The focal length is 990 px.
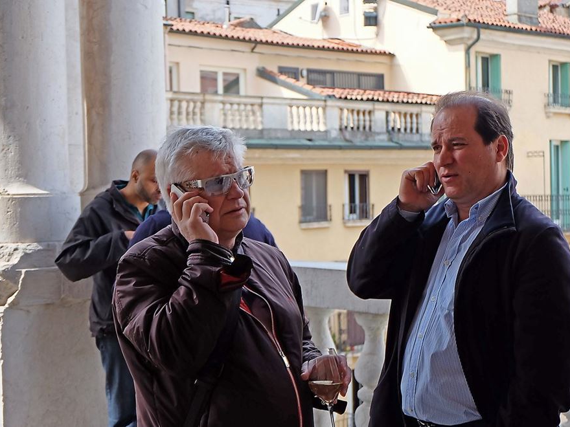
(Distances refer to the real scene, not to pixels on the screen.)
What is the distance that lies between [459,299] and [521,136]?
2450 cm

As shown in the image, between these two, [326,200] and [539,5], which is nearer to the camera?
[326,200]

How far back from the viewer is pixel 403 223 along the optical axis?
2.38 meters

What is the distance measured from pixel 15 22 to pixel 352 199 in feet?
59.3

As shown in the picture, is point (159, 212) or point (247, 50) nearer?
point (159, 212)

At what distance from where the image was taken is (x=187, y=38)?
70.6ft

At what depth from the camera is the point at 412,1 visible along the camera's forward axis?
2480cm

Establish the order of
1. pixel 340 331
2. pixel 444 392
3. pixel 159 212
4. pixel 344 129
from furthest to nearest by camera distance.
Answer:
pixel 344 129 → pixel 340 331 → pixel 159 212 → pixel 444 392

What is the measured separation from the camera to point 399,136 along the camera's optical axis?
21832 millimetres

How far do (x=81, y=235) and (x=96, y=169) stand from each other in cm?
59

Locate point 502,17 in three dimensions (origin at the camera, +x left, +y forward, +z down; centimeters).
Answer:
(-566, 2556, -512)

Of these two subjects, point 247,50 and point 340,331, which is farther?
point 247,50

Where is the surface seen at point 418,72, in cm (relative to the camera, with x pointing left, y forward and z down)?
(-338, 2501, -360)

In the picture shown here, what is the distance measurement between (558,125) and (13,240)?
24.6 metres

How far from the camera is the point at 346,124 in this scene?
69.1ft

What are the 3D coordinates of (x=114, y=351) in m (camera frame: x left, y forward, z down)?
(0.63, 3.71, 0.52)

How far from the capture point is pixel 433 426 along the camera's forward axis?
2257 mm

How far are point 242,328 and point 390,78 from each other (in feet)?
78.7

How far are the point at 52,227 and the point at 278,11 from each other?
1196 inches

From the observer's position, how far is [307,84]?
22.7 metres

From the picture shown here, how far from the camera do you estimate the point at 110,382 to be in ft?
12.2

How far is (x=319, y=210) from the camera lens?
70.2 ft

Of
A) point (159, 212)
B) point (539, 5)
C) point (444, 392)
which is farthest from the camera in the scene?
point (539, 5)
